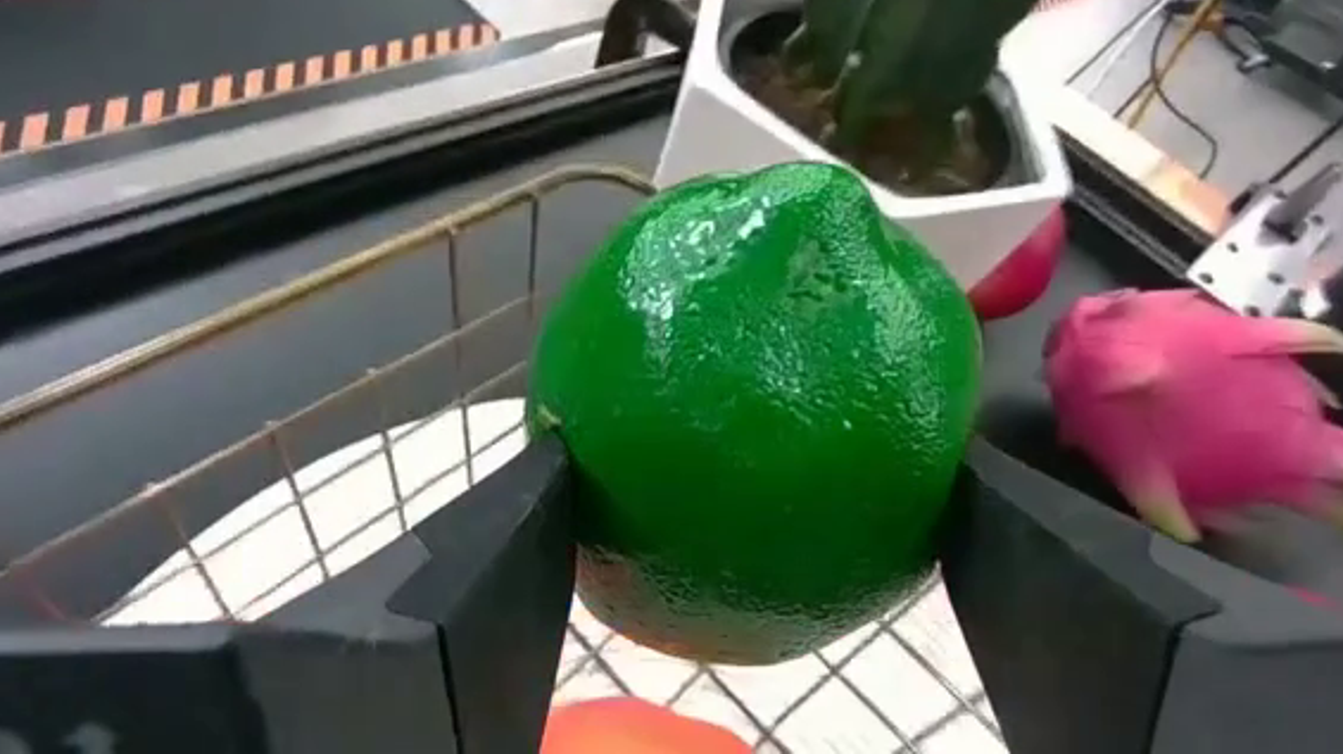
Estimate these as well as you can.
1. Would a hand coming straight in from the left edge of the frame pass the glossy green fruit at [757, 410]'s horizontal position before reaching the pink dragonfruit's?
yes
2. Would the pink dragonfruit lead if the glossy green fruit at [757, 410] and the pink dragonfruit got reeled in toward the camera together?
no
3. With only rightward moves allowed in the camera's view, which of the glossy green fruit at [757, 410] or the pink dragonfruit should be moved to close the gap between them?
the glossy green fruit
